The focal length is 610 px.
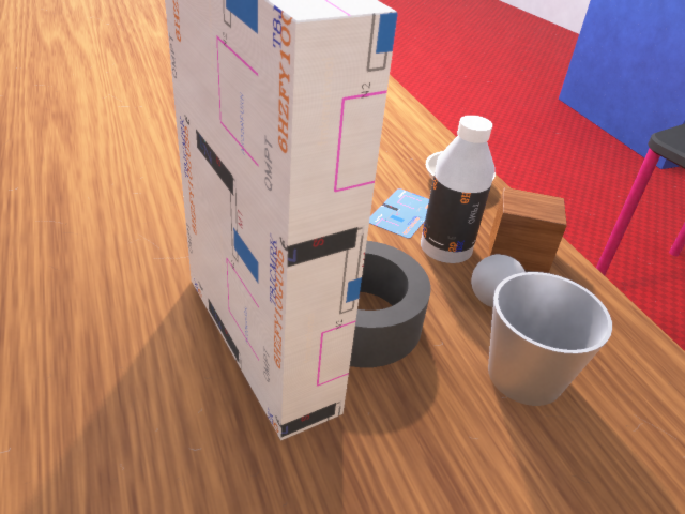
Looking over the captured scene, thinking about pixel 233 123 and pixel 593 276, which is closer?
pixel 233 123

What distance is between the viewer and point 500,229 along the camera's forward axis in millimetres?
613

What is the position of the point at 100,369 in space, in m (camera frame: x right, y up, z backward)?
(-0.194, -0.090, -0.486)

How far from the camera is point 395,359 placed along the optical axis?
517mm

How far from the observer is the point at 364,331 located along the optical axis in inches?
19.07

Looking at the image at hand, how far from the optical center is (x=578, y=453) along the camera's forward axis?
0.463 metres

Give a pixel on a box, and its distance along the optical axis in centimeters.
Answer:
(280, 182), 32.1 centimeters

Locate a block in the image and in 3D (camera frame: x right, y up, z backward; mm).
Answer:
(528, 228), at (185, 28, -605)

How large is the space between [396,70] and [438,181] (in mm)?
2300

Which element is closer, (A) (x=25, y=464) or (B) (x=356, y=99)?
(B) (x=356, y=99)

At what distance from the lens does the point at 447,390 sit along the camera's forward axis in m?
0.500

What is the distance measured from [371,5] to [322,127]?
61mm

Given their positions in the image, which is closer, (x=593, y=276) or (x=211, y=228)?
(x=211, y=228)

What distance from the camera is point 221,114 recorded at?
37.6 centimetres

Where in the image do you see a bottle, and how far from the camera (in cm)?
(459,193), 58.0 cm

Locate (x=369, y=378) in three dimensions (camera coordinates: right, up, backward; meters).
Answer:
(0.023, -0.101, -0.503)

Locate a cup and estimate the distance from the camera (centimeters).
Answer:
(547, 323), 52.2 centimeters

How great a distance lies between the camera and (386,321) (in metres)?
0.488

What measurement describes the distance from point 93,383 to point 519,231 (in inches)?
16.33

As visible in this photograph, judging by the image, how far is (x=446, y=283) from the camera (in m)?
0.607

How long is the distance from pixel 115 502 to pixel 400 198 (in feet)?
1.479
